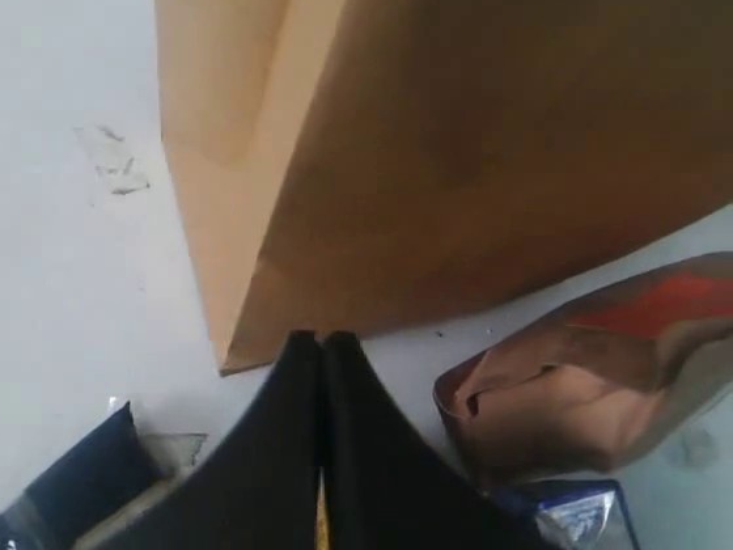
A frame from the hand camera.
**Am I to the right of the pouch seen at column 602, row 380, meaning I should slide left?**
No

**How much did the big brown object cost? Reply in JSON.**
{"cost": null, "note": "can't tell from the photo"}

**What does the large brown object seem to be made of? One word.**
Paper

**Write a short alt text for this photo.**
A dark gripper points at a white surface with a large brown paper object and some crumpled wrappers on it.

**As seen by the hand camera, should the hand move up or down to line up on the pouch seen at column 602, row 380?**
Down, in the image.

